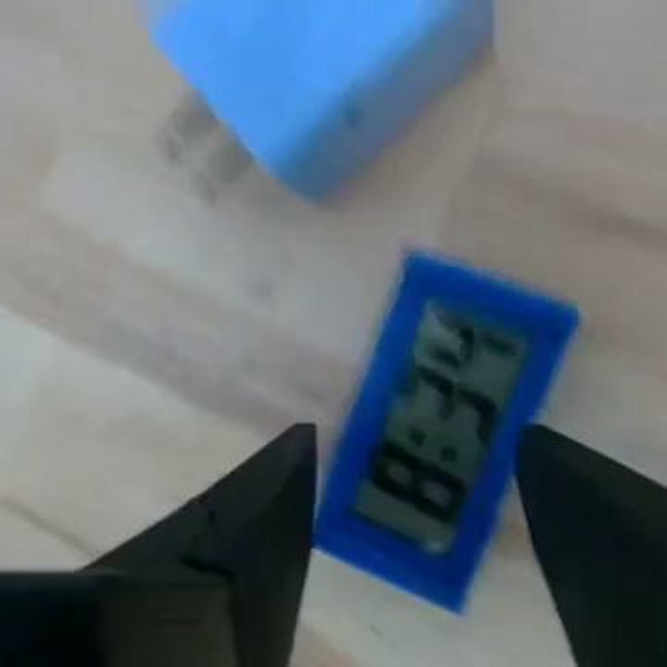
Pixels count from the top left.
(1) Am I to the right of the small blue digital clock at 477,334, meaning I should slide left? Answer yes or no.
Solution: No
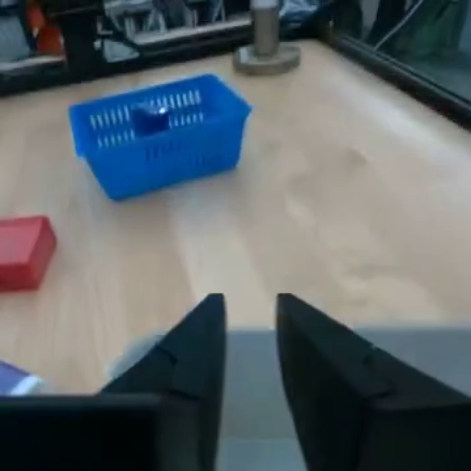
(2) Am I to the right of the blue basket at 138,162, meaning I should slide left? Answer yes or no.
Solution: Yes
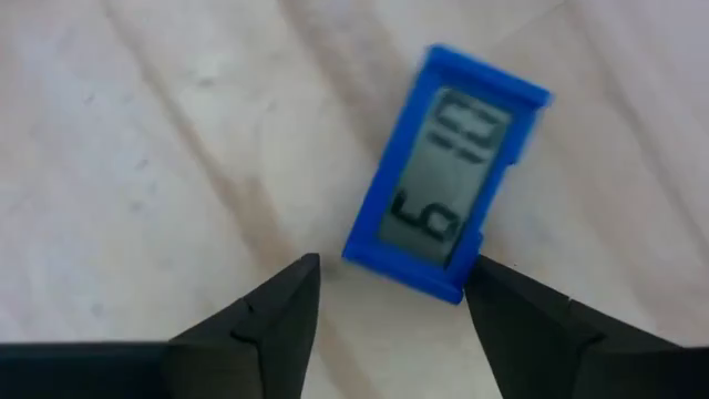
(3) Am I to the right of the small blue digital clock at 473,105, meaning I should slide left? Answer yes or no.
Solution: No
